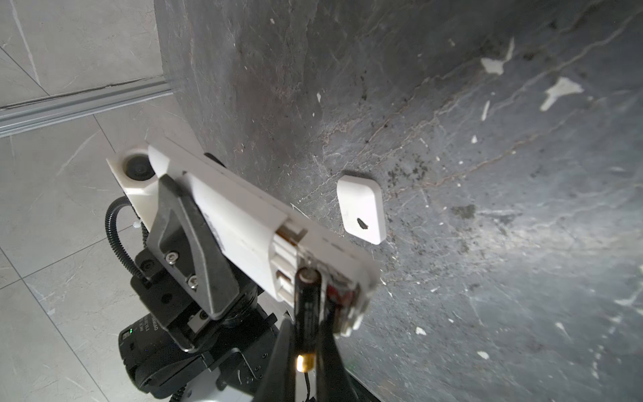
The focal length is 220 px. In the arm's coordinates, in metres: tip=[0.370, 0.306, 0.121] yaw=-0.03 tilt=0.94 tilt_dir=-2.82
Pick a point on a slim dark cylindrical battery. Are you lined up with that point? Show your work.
Slim dark cylindrical battery: pixel (305, 306)
Spot straight below the gripper: (436, 210)
Offset right in the image ≈ 0.001 m
Offset up in the image ≈ 0.026 m (as if seen from straight overhead; perspective puts the point's pixel below the landing spot)
Image right, in the arm's axes = (cos(yaw), sin(yaw)) = (cos(-0.03), sin(-0.03)) = (1.000, -0.030)
Image up, in the arm's axes = (-sin(yaw), cos(yaw)) = (0.030, 1.000)
Move = offset right × image right + offset up × image up = 0.001 × (1.000, -0.030) + 0.026 × (0.030, 1.000) = (0.002, 0.026) m
Goal = tip + move = (0.370, 0.306) + (0.002, 0.026) = (0.372, 0.332) m
Length of the move = √(0.002² + 0.026²) = 0.026 m
Lined up (within 0.02 m)? 0.026 ≥ 0.02, so no
